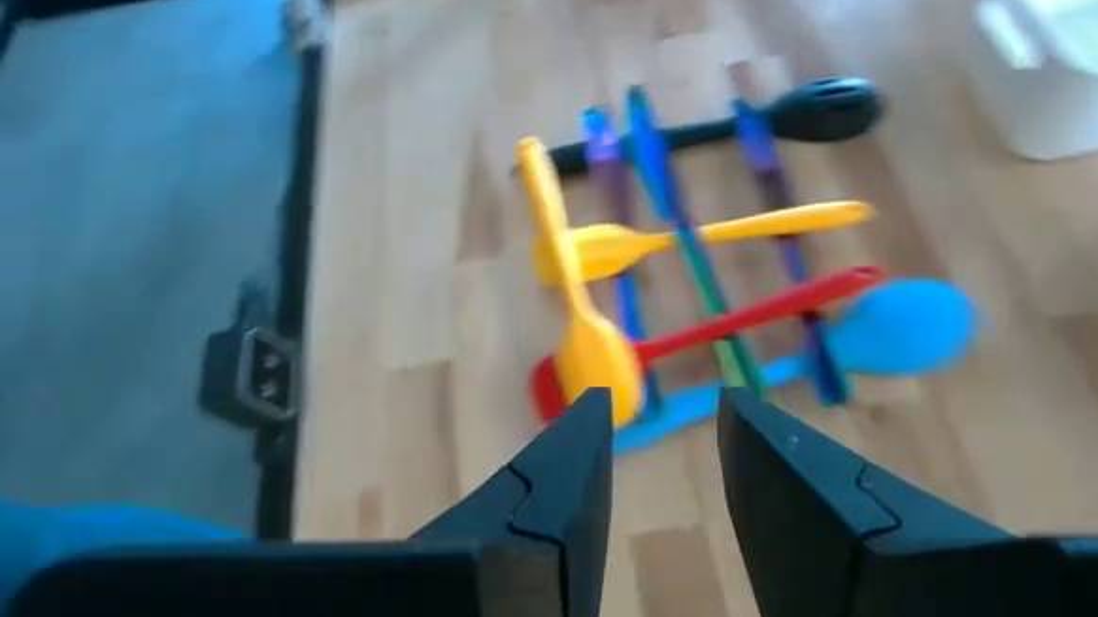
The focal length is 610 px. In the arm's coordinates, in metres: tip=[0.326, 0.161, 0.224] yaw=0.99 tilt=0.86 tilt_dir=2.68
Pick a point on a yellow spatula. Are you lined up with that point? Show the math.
Yellow spatula: at (610, 246)
Going straight down, the gripper lands at: (701, 554)
Offset right in the picture ≈ -0.043 m
Offset up in the picture ≈ 0.171 m
Picture right, in the arm's axes = (cos(yaw), sin(yaw)) = (cos(0.99), sin(0.99)) = (0.549, 0.836)
Picture up, in the arm's axes = (-sin(yaw), cos(yaw)) = (-0.836, 0.549)
Move = offset right · picture right + offset up · picture up = -0.043 · (0.549, 0.836) + 0.171 · (-0.836, 0.549) = (-0.167, 0.058) m
Target = tip + move = (0.326, 0.161) + (-0.167, 0.058) = (0.159, 0.219) m
Length of the move = √((-0.167)² + 0.058²) = 0.177 m
Lined up (within 0.02 m)? 0.177 ≥ 0.02, so no
